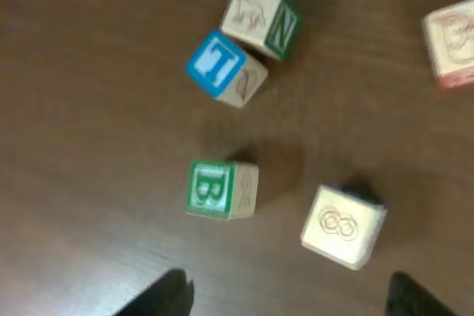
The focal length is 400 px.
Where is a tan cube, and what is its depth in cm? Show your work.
Position in the image: (344, 221)
Endpoints: (308, 215), (375, 240)
Size in the image = √((375 − 308)² + (240 − 215)²) = 72 px
True size ≈ 3.4 cm
Depth = focal length × true size / size in the image = 400 × 3.4 / 72 = 18.9 cm
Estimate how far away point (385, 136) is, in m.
0.216
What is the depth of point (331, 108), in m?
0.229
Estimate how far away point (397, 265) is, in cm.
20.8
